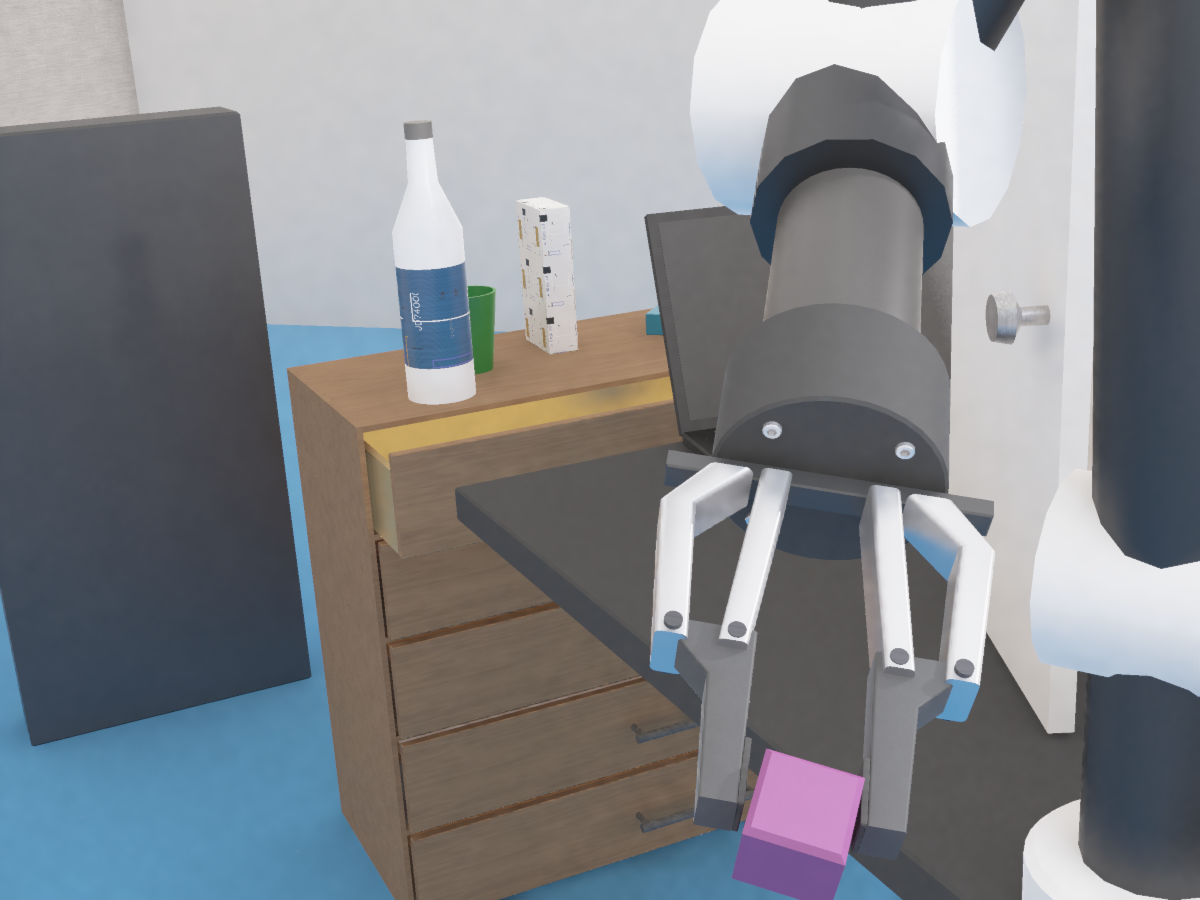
> Is the cube at (798, 828) nearer to the point the photo was taken from than the surface at (983, 898)?
A: No
B: Yes
B
> Is the surface at (258, 804) nearer to the point the photo was taken from than the surface at (454, 651)?
A: No
B: Yes
A
> Is the surface at (97, 517) nearer to the point the photo was taken from than the surface at (997, 105)?
A: No
B: Yes
A
> Is the surface at (179, 665) nearer to the point the photo was taken from than the surface at (1117, 251)?
A: Yes
B: No
B
